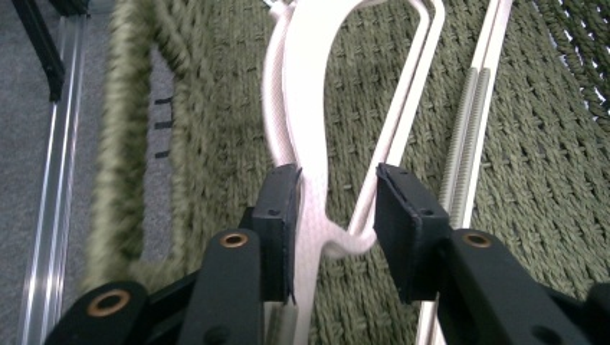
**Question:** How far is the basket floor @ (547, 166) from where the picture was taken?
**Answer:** 0.194 m

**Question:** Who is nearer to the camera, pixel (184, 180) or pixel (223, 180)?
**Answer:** pixel (184, 180)

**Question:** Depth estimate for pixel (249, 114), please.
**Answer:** 0.211 m

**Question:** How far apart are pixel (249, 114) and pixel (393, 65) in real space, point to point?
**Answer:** 0.108 m

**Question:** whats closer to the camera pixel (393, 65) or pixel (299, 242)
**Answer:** pixel (299, 242)

